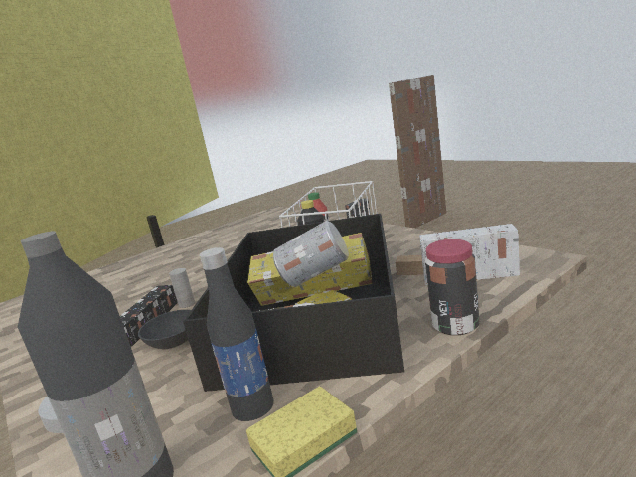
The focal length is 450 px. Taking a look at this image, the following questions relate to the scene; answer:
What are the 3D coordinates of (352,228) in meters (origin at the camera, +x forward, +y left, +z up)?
(0.992, -0.075, 0.023)

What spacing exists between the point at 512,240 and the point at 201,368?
58.4 centimetres

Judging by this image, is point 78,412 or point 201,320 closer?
point 78,412

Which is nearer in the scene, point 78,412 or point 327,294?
point 78,412

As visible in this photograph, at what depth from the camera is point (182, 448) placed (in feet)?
1.885

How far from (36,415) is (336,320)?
494 millimetres

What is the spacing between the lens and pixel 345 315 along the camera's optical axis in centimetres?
62.0

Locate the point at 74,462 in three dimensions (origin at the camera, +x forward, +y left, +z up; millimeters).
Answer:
(586, 315, -289)

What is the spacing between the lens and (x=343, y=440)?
0.535 m

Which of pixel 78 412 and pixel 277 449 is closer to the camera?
pixel 78 412

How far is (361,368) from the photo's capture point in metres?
0.645

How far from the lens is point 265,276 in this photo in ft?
2.714

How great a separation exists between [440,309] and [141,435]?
443 mm

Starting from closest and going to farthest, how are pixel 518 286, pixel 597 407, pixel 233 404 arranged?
pixel 233 404, pixel 518 286, pixel 597 407

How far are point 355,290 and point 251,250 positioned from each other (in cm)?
25.9

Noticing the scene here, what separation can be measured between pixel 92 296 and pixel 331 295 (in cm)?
45.5

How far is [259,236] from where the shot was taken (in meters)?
1.017

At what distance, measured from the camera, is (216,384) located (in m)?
0.676

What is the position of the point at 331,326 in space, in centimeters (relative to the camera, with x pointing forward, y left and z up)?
(62.7, -1.9, -12.2)

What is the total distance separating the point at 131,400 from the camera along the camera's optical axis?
475 millimetres

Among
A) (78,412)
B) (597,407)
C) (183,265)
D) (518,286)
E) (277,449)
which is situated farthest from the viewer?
(597,407)

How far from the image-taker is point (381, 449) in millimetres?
1499

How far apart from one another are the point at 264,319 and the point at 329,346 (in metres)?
0.098
